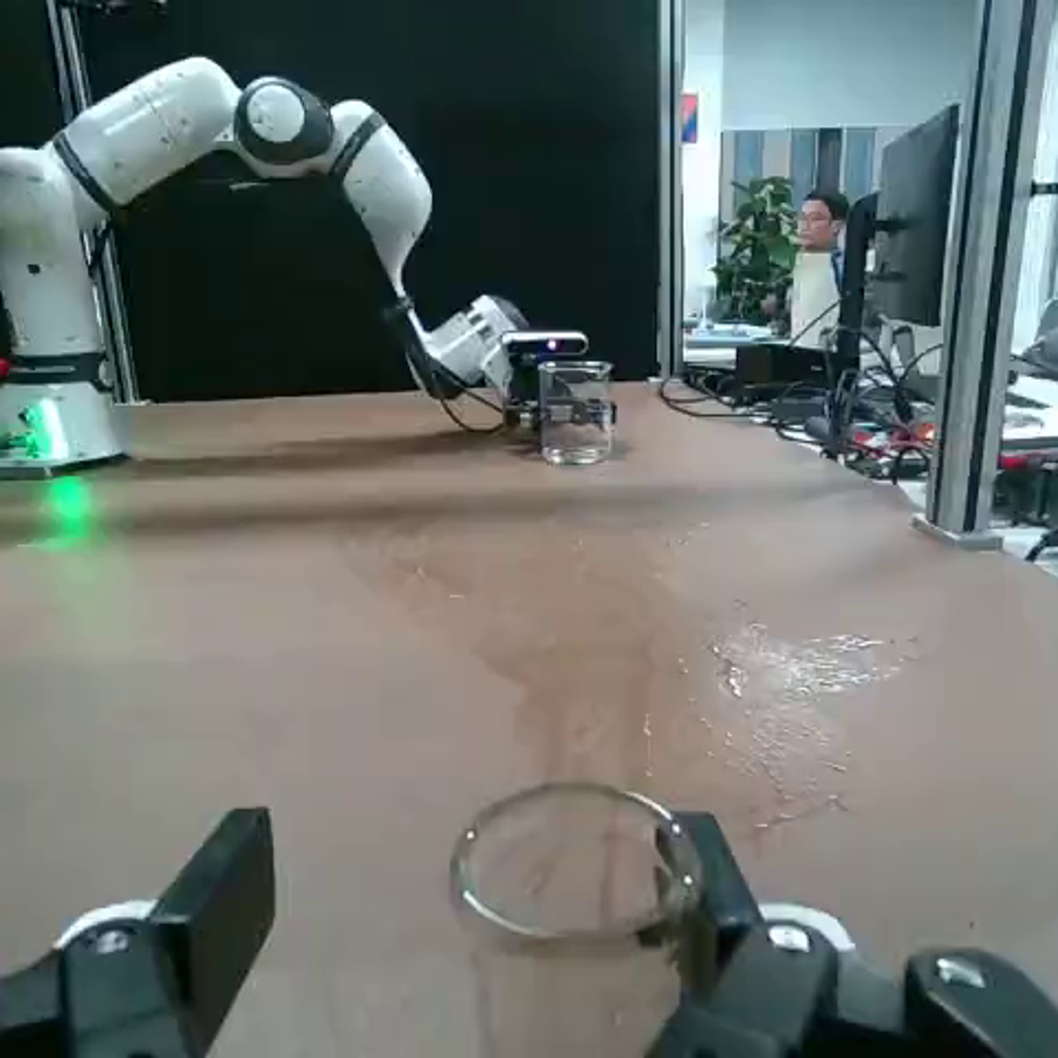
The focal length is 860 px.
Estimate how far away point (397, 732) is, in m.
0.442
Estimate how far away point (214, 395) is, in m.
1.841
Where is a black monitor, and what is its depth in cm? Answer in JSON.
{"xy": [920, 159], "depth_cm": 137.2}
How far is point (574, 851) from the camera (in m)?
0.345
